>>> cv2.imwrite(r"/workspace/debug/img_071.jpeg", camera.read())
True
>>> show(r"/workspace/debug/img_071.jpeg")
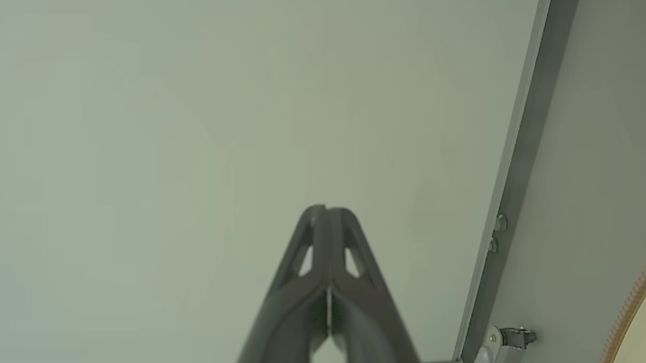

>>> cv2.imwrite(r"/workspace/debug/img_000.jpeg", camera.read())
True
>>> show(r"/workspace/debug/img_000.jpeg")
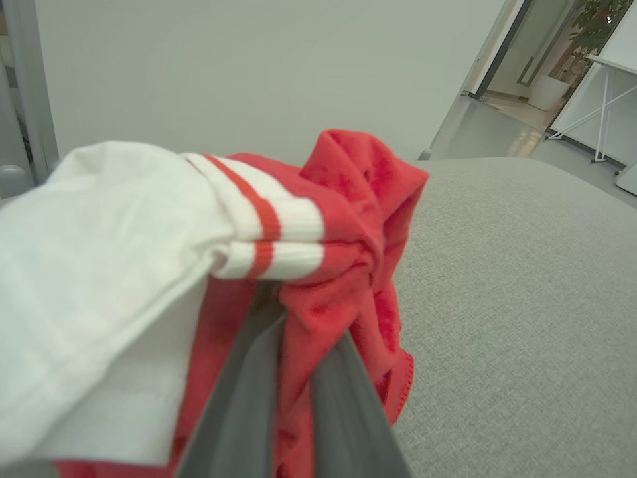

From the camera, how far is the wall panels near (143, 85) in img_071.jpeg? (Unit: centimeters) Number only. 70.8
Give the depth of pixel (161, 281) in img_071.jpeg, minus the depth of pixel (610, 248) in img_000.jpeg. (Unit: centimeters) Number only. 44.3
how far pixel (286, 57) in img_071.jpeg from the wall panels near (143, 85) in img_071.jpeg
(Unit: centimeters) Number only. 23.6
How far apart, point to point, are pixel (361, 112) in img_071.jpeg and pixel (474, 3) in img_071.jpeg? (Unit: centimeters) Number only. 24.5
